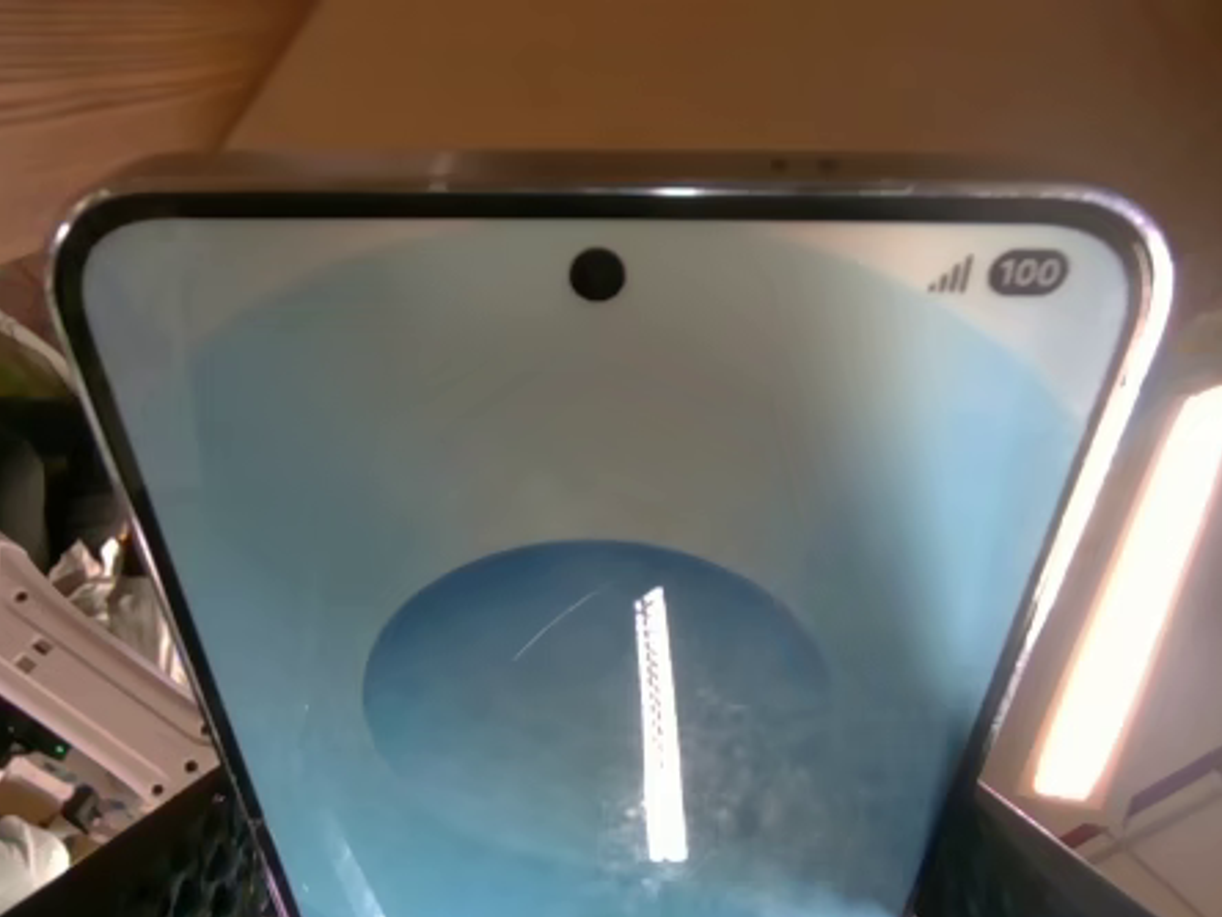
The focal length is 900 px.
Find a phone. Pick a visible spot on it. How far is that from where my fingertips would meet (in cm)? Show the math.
Where the fingertips would meet: pixel (587, 814), depth ~ 9.5 cm
Phone: pixel (609, 444), depth ~ 6.3 cm
Forward = object depth - fingertip depth = 6.3 - 9.5 = -3.2 cm
Right of the fingertips ~ 0.2 cm
Down from the fingertips ~ -3.8 cm
Total distance = sqrt(forward**2 + right**2 + down**2) = sqrt((-3.2)**2 + 0.2**2 + (-3.8)**2) = 5.0 cm
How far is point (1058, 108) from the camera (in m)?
0.736
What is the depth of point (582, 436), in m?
0.063
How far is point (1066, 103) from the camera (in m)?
0.733
